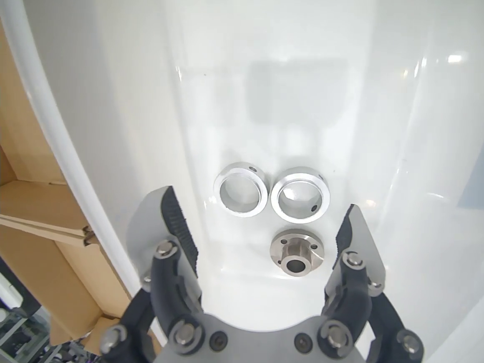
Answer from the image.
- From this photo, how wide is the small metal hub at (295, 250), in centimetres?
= 5.4
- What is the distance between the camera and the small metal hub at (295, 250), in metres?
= 0.191
